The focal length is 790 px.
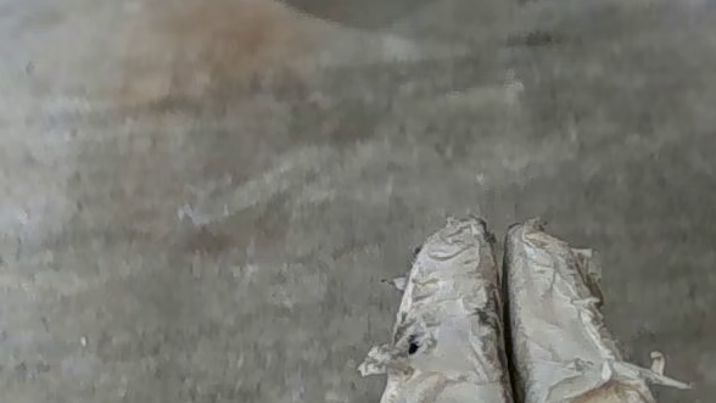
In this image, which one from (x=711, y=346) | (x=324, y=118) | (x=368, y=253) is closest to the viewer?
(x=711, y=346)

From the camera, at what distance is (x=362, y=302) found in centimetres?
83.2

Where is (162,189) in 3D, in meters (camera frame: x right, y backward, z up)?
(-0.234, -0.981, 0.012)

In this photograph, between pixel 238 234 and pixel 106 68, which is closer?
pixel 238 234

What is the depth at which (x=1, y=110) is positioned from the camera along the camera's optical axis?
1.118 metres

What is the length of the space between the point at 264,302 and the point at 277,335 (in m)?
0.045

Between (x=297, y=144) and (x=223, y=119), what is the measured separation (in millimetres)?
114

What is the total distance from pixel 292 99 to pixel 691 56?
0.512 m

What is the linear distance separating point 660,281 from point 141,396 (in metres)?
0.548

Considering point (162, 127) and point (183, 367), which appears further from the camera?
point (162, 127)

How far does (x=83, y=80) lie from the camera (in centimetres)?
113.4

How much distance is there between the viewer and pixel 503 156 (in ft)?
3.054

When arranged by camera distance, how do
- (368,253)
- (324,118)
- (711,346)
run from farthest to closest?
(324,118) > (368,253) > (711,346)

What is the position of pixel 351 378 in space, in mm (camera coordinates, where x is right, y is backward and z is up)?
(-6, -778, -178)

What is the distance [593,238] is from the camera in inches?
32.17

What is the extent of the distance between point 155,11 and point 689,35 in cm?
75.0

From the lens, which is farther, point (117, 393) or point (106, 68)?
point (106, 68)

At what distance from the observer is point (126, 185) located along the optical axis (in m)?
0.993

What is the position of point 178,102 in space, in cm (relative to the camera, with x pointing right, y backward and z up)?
(-23.3, -107.6, 12.6)

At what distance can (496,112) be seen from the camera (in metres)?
0.976

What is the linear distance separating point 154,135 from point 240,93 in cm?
12.4

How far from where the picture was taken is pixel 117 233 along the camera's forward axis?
0.949 meters

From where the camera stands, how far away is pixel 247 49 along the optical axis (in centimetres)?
112.4
